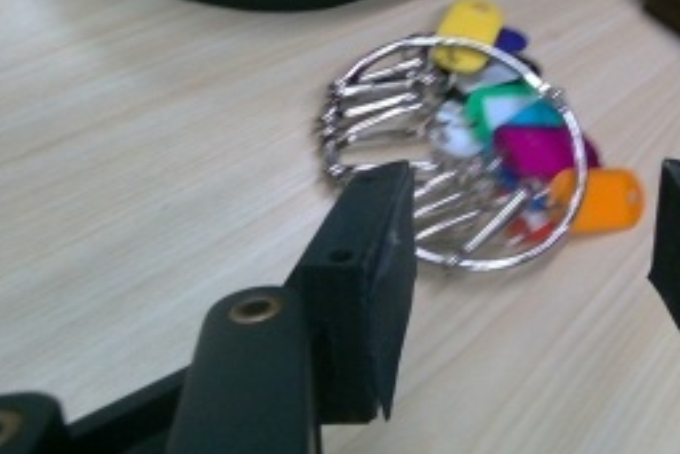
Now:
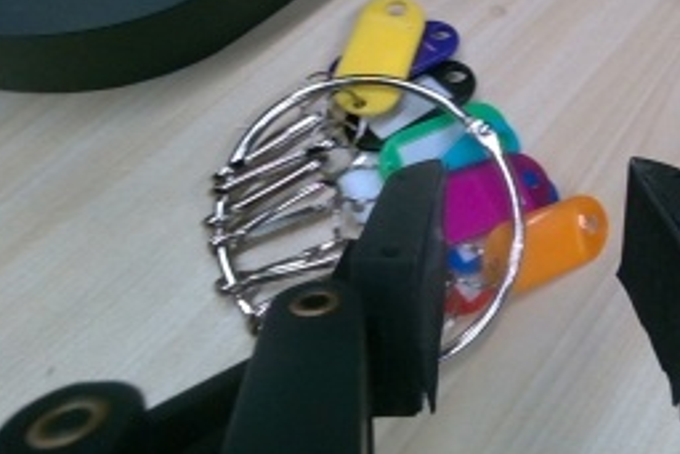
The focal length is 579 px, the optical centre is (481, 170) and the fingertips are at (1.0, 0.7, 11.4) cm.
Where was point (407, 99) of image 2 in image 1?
[490, 67]
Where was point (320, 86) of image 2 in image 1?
[421, 42]
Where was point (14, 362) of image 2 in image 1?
[136, 192]
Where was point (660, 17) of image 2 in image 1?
[677, 69]
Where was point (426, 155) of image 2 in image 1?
[504, 111]
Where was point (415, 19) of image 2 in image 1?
[496, 18]
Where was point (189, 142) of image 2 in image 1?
[306, 61]
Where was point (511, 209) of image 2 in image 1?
[574, 159]
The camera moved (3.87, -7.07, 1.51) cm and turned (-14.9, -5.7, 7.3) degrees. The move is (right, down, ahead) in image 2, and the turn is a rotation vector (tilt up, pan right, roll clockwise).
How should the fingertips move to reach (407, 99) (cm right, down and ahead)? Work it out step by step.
Match in image 1: (490, 67)
Lens distortion: small
Corrected for the turn = (490, 67) rotated by (14.9, 5.7, -7.3) degrees = (527, -105)
Disparity in y = -105 - 99 = -204 px
Pixels from centre = -105 - 170 = -275 px
Depth = (focal length * move down - pixels from centre * move ahead) / disparity = (579 * (-7.07) - (-275) * 1.51) / (-204) = (-4093.53 - (-415.25)) / (-204) = -3678.28 / (-204) = 18.0 cm
Right of the camera = (x - centre x) * depth / focal length = (407 - 481) * 18.0 / 579 = -2.3 cm
Down from the camera = (y - centre y) * depth / focal length = (99 - 170) * 18.0 / 579 = -2.2 cm
From the fingertips = (right, down, depth) - fingertips = (-2.3, -2.2, 18.0) - (1.0, 0.7, 11.4) = (-3.3, -2.9, 6.6) cm
Between the fingers? no
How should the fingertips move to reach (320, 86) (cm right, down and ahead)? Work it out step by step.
Match in image 1: (421, 42)
Lens distortion: small
Corrected for the turn = (421, 42) rotated by (14.9, 5.7, -7.3) degrees = (449, -122)
Disparity in y = -122 - 86 = -208 px
Pixels from centre = -122 - 170 = -292 px
Depth = (focal length * move down - pixels from centre * move ahead) / disparity = (579 * (-7.07) - (-292) * 1.51) / (-208) = (-4093.53 - (-440.92)) / (-208) = -3652.61 / (-208) = 17.6 cm
Right of the camera = (x - centre x) * depth / focal length = (320 - 481) * 17.6 / 579 = -4.9 cm
Down from the camera = (y - centre y) * depth / focal length = (86 - 170) * 17.6 / 579 = -2.6 cm
From the fingertips = (right, down, depth) - fingertips = (-4.9, -2.6, 17.6) - (1.0, 0.7, 11.4) = (-5.9, -3.3, 6.2) cm
Between the fingers? no
